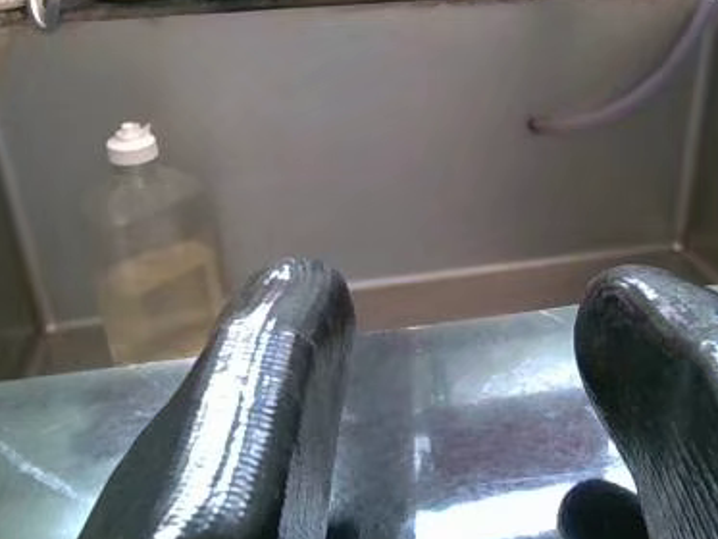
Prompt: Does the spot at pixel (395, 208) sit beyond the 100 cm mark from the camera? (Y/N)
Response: N

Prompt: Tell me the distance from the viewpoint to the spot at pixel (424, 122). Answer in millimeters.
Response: Its depth is about 558 mm.

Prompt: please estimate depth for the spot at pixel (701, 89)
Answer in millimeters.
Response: Approximately 567 mm.

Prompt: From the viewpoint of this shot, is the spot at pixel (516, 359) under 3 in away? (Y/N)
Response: N

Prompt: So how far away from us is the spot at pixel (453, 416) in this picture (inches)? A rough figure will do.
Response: About 5 in from the camera.

